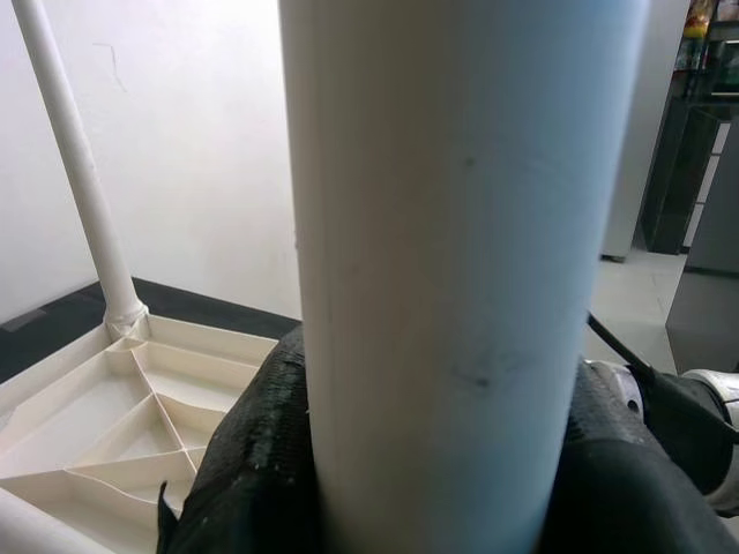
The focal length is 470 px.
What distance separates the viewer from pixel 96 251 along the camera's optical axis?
52.8 centimetres

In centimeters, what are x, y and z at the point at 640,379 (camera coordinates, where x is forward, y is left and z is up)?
(26.8, -15.0, -5.9)

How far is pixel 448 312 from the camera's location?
5.7 centimetres

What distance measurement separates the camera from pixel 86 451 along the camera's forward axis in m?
0.43

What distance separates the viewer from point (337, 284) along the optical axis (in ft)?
0.20

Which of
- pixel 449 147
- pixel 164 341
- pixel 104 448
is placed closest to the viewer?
pixel 449 147

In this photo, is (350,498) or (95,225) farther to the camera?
(95,225)

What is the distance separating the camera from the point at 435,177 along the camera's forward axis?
5.1cm

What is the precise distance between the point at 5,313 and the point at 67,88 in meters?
0.39

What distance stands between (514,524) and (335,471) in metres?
0.02

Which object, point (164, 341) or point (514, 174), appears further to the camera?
point (164, 341)

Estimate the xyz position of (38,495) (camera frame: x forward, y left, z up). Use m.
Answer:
(0.402, 0.288, -0.188)

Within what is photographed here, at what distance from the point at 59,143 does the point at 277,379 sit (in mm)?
571

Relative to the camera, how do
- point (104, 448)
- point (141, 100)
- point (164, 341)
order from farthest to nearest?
point (141, 100)
point (164, 341)
point (104, 448)

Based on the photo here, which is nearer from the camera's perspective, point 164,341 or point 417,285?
point 417,285

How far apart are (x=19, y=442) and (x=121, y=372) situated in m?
0.12

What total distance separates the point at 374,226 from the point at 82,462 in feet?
1.59

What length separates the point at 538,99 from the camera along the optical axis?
4.8 cm

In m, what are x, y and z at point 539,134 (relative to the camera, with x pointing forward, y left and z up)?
(0.050, -0.017, 0.015)

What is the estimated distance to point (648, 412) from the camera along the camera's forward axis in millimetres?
265

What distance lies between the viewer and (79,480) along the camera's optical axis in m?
0.41

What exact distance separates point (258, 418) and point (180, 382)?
0.53 m

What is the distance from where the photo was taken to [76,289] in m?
0.78
